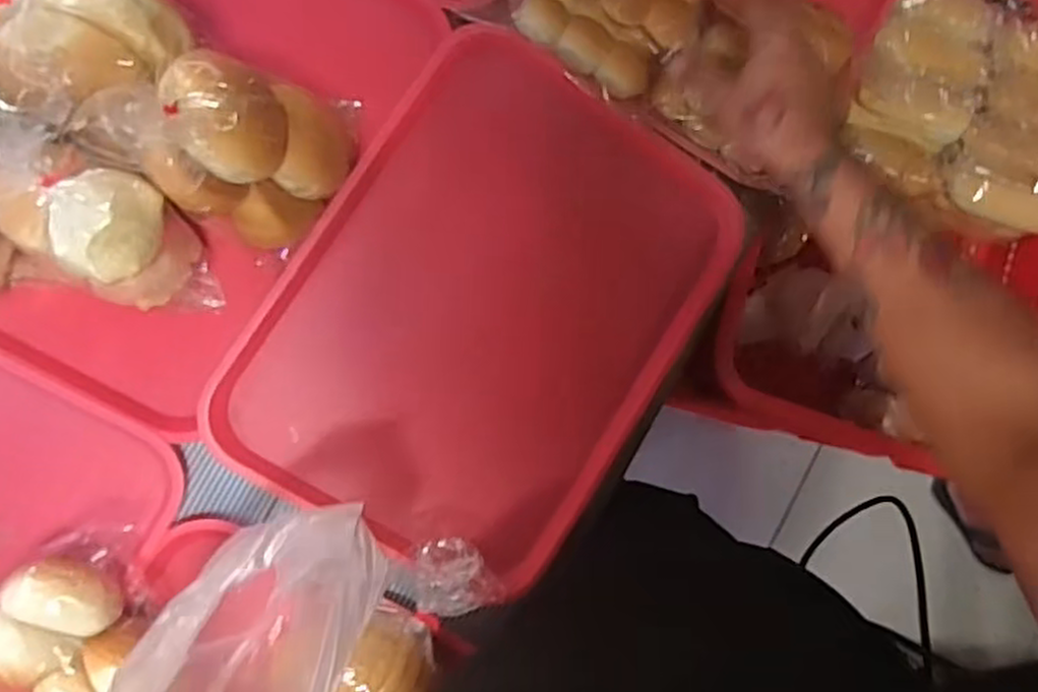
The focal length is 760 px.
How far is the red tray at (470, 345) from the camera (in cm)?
63.3
